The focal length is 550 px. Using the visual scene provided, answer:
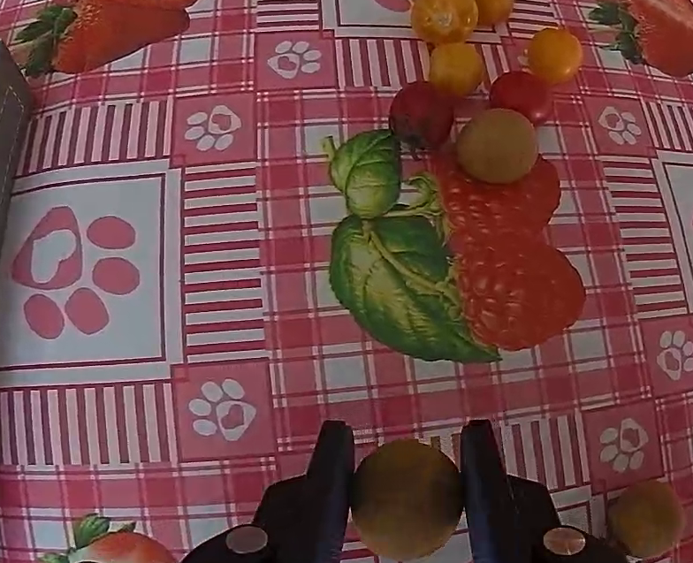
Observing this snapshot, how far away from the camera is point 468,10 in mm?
180

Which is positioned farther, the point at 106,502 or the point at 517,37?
the point at 517,37

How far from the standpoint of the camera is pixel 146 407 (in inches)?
6.07

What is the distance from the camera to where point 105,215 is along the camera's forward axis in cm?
16.9

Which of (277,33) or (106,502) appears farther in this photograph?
(277,33)

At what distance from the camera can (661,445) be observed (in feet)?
0.53

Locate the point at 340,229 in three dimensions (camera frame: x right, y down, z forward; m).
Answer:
(-0.002, -0.017, 0.174)

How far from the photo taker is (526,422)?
16.2 centimetres

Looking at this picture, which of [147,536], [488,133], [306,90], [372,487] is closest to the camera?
[372,487]

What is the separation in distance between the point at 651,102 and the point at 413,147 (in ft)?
0.38

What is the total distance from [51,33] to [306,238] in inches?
5.75

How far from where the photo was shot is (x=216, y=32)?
0.631ft

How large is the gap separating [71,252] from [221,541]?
0.12 meters

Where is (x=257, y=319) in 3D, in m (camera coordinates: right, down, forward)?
(-0.027, 0.011, 0.164)

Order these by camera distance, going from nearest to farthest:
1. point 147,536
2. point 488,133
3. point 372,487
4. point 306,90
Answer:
1. point 372,487
2. point 147,536
3. point 488,133
4. point 306,90

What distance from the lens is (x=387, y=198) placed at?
0.584 feet

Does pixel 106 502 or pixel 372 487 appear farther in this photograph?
pixel 106 502

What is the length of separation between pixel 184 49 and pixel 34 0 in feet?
0.29

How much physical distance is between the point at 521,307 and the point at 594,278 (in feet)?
0.10

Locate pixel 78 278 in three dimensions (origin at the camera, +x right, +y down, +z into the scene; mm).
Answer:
(-87, -1, 162)

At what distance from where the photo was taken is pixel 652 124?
198 mm

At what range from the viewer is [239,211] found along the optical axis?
0.568ft

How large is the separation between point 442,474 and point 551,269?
0.314ft
